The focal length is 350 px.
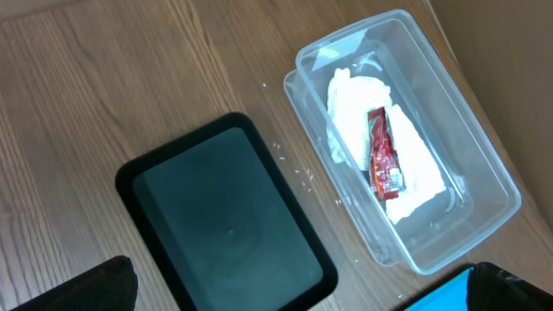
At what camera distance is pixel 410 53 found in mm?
491

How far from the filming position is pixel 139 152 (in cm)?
48.0

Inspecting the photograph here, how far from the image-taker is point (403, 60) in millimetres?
516

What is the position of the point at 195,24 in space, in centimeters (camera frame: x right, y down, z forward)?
(-12.0, -19.7, 52.9)

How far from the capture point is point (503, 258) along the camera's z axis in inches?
20.59

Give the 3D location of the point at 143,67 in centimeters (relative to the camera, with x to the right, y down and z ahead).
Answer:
(-18.6, -12.4, 50.4)

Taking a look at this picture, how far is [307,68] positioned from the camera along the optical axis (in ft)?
1.614

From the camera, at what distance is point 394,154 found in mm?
493

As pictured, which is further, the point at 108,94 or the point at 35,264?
the point at 108,94

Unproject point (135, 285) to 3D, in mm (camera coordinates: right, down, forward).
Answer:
(-39, 36, 100)

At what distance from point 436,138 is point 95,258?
507 millimetres

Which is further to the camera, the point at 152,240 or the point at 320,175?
the point at 320,175

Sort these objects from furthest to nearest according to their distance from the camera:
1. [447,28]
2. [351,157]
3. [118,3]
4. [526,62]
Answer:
[447,28]
[118,3]
[526,62]
[351,157]

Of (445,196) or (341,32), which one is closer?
(341,32)

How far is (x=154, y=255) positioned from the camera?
453 mm

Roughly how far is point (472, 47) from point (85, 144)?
606 mm

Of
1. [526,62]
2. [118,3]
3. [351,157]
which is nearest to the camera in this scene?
[351,157]

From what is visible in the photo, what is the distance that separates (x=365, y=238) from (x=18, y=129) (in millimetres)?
483

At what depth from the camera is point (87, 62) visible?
1.623 feet

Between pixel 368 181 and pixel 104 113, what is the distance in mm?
377

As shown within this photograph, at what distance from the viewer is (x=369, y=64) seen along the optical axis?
0.552m

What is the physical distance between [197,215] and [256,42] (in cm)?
27.2

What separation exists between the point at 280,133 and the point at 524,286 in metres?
0.447
